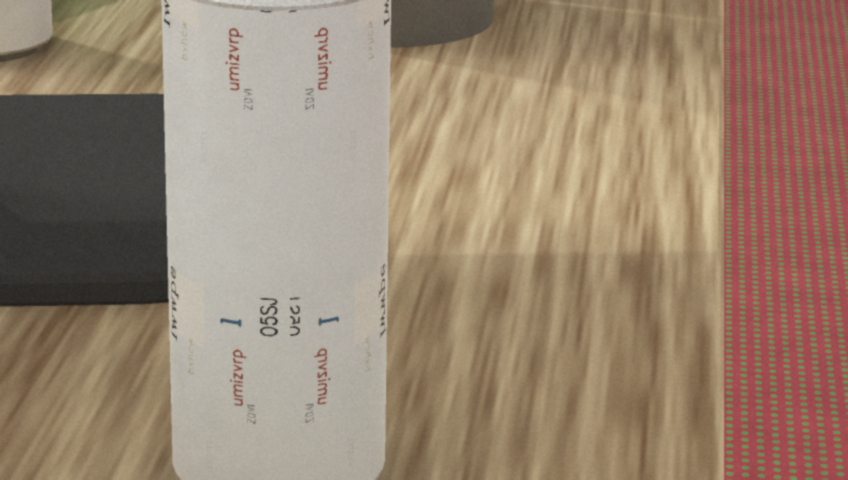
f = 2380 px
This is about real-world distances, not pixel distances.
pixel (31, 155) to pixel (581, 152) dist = 7.4 in
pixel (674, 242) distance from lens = 29.6 in
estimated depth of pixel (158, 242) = 28.2 in
